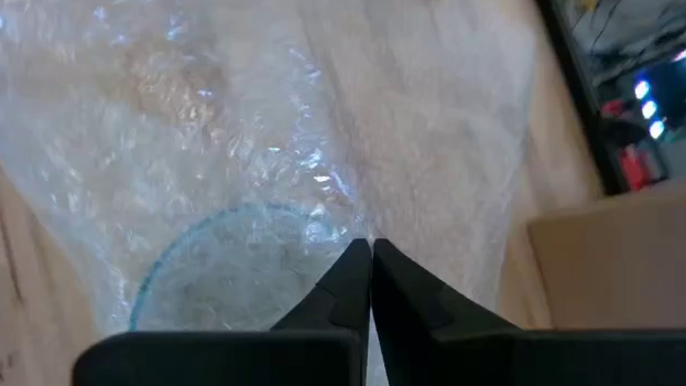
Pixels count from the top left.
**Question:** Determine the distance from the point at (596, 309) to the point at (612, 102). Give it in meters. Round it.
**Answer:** 0.25 m

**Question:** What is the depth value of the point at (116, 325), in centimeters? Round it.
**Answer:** 18 cm

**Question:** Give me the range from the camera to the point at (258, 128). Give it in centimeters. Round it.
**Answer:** 23 cm

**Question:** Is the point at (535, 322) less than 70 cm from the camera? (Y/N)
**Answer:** Y

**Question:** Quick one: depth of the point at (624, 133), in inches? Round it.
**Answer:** 16 in

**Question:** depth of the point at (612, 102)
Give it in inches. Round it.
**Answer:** 16 in

